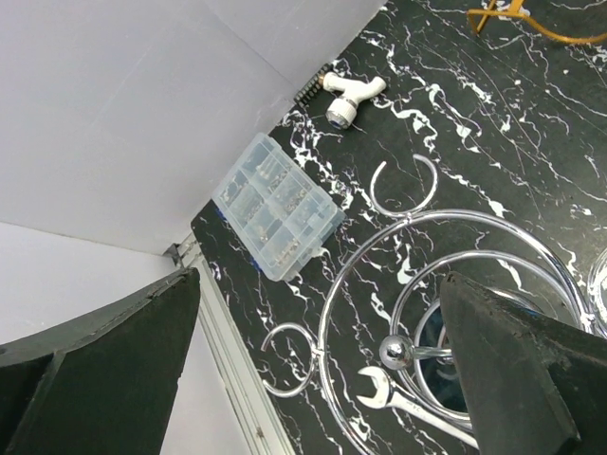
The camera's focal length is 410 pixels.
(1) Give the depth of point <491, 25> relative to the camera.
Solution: 0.499 m
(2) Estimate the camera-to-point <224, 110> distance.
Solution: 0.627 m
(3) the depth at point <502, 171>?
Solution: 0.449 m
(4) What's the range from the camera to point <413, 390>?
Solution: 0.445 m
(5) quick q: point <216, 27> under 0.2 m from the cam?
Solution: no
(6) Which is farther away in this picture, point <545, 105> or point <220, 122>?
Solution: point <220, 122>
